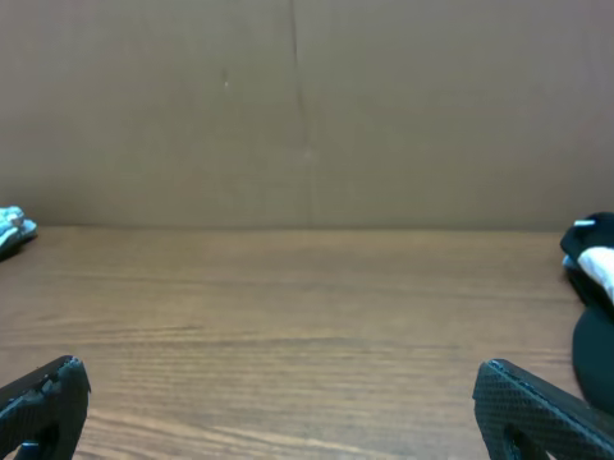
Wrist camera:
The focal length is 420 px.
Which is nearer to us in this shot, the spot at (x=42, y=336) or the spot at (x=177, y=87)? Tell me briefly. The spot at (x=42, y=336), it seems.
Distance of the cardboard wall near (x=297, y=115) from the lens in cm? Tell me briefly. 57.4cm from the camera.
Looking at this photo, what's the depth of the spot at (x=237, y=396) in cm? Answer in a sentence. I'd say 35.3cm.
